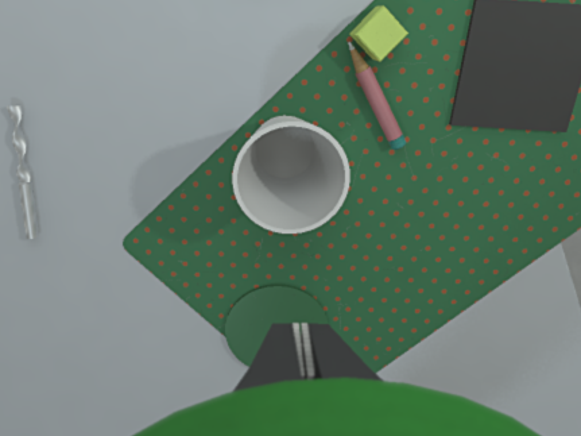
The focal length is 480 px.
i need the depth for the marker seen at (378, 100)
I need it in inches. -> 14.2
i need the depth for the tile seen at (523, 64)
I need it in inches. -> 14.4
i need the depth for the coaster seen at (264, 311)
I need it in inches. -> 17.0
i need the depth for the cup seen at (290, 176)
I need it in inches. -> 15.2
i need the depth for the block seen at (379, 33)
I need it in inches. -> 13.0
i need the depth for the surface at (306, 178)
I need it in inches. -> 14.7
